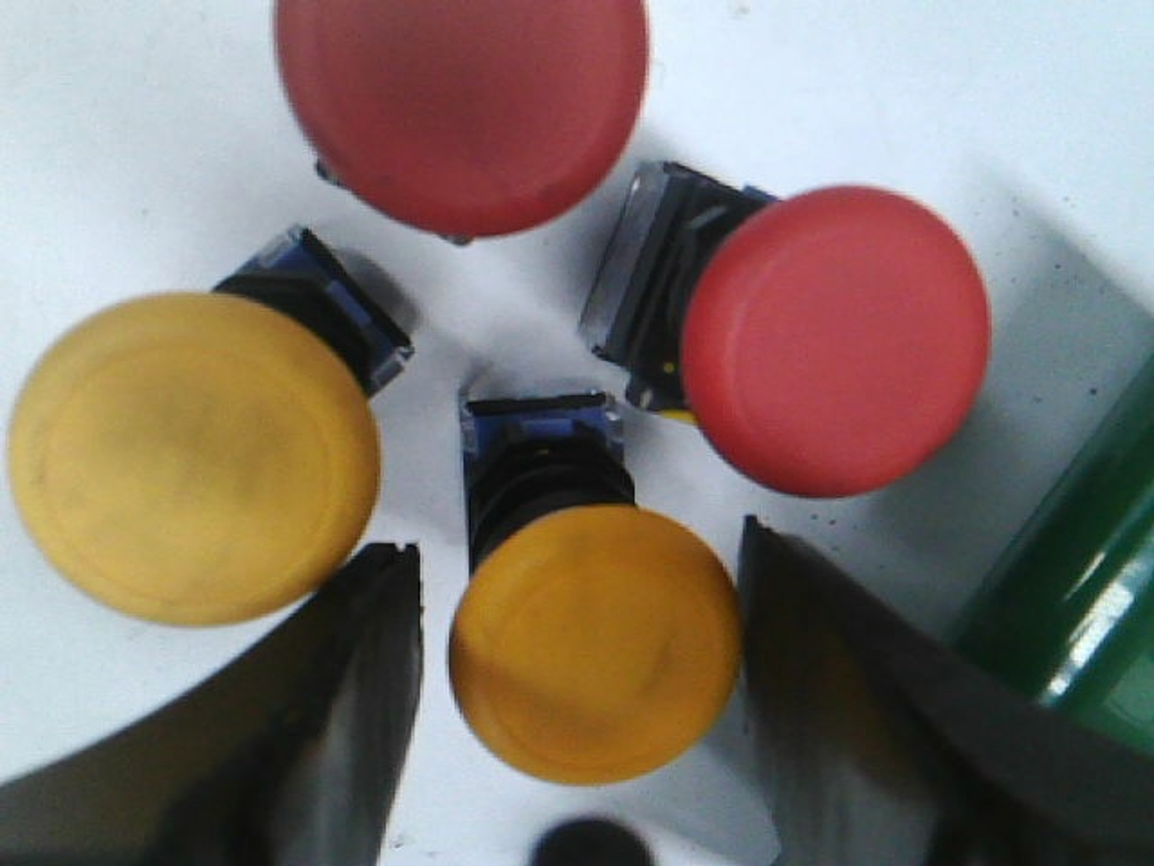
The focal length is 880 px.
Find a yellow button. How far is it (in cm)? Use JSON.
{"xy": [193, 455], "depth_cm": 9.5}
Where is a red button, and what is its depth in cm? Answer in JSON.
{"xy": [835, 341], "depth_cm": 10.4}
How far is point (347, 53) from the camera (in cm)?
8.9
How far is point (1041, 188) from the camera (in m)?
0.187
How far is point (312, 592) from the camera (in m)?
0.116
